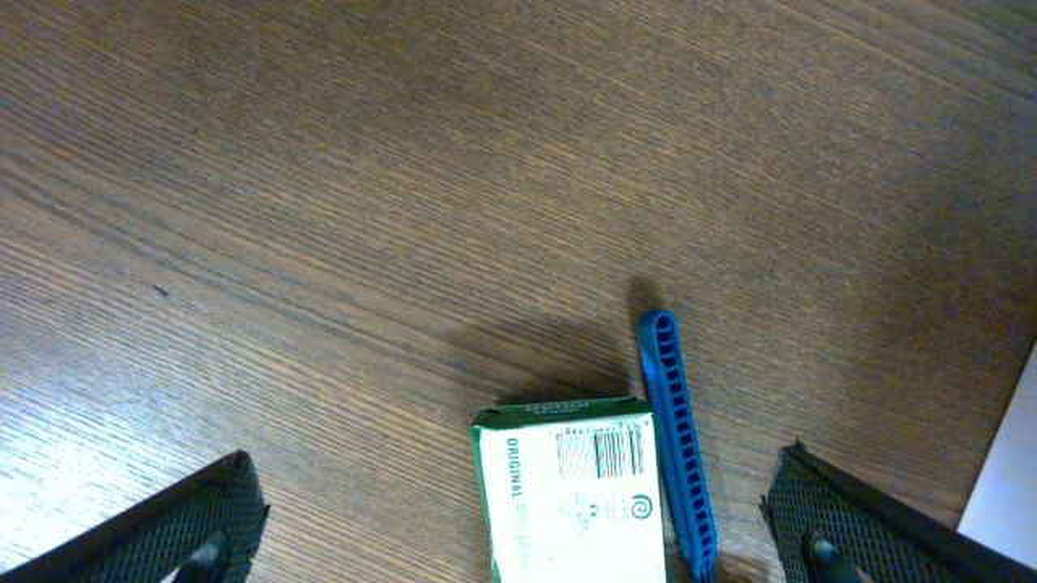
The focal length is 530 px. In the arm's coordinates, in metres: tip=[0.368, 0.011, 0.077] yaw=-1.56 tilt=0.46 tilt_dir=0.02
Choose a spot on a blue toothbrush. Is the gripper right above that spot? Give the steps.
Blue toothbrush: at (657, 326)
Going straight down, the gripper lands at: (517, 395)
Offset right in the image ≈ 0.045 m
Offset up in the image ≈ 0.024 m
Image right, in the arm's axes = (cos(yaw), sin(yaw)) = (cos(-1.56), sin(-1.56)) = (0.011, -1.000)
Image up, in the arm's axes = (-sin(yaw), cos(yaw)) = (1.000, 0.011)
Move = offset right × image right + offset up × image up = 0.045 × (0.011, -1.000) + 0.024 × (1.000, 0.011) = (0.024, -0.045) m
Target = tip + move = (0.368, 0.011) + (0.024, -0.045) = (0.392, -0.034) m
Distance to move = √(0.024² + (-0.045)²) = 0.051 m
Lined up (within 0.02 m)? 0.051 ≥ 0.02, so no
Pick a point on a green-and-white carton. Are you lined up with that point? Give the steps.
Green-and-white carton: at (567, 463)
Going straight down, the gripper lands at: (517, 395)
Offset right in the image ≈ 0.015 m
Offset up in the image ≈ -0.016 m
Image right, in the arm's axes = (cos(yaw), sin(yaw)) = (cos(-1.56), sin(-1.56)) = (0.011, -1.000)
Image up, in the arm's axes = (-sin(yaw), cos(yaw)) = (1.000, 0.011)
Move = offset right × image right + offset up × image up = 0.015 × (0.011, -1.000) + (-0.016) × (1.000, 0.011) = (-0.016, -0.015) m
Target = tip + move = (0.368, 0.011) + (-0.016, -0.015) = (0.352, -0.004) m
Distance to move = √((-0.016)² + (-0.015)²) = 0.022 m
Lined up (within 0.02 m)? 0.022 ≥ 0.02, so no
